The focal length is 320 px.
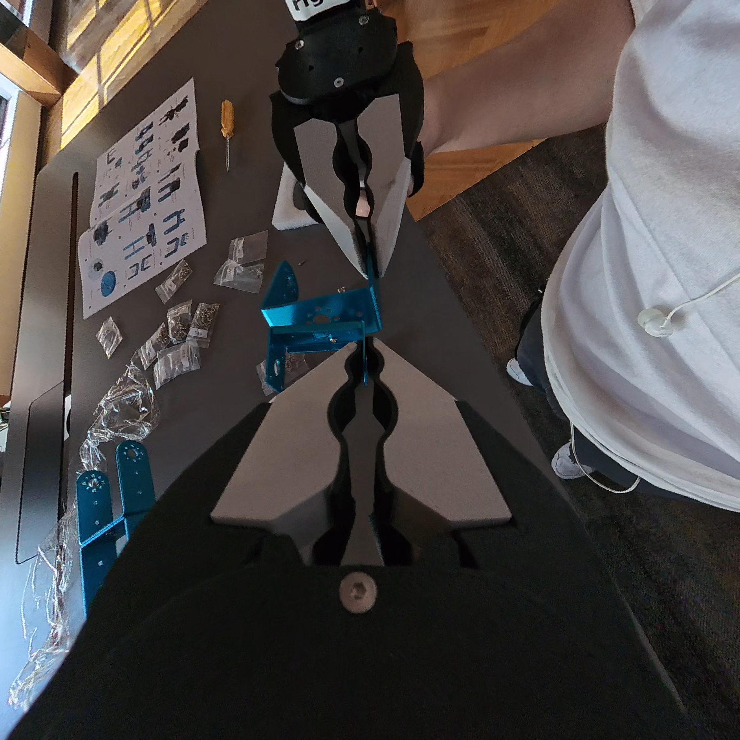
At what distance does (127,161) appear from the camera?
0.63m

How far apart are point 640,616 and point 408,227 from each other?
1.35 metres

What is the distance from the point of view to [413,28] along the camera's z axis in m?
2.00

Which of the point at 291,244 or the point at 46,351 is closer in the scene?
the point at 291,244

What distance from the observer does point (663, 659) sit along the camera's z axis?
92.3cm

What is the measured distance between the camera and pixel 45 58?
440.5 cm

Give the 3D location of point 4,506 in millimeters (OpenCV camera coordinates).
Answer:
(-575, 215, 495)

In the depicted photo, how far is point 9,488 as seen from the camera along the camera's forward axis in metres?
0.50

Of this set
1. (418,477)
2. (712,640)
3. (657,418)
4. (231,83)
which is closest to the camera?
(418,477)

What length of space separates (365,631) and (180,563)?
36mm

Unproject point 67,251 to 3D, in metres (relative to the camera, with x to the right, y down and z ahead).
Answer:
(-0.611, -0.241, 0.638)

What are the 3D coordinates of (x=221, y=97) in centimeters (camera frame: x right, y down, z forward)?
(-25.6, -47.1, 54.8)

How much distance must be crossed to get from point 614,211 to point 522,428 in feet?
0.52

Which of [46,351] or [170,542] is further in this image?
[46,351]

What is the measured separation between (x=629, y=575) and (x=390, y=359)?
1359 mm

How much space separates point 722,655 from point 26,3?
31.977 ft

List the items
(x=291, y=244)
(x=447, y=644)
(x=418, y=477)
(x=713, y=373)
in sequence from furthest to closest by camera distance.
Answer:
(x=291, y=244)
(x=713, y=373)
(x=418, y=477)
(x=447, y=644)

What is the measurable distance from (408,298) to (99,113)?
98.1 cm

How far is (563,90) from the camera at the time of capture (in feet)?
0.86

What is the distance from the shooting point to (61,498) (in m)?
0.45

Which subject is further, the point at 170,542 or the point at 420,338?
the point at 420,338

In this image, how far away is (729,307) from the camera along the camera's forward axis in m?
0.15

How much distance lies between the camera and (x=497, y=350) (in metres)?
1.32
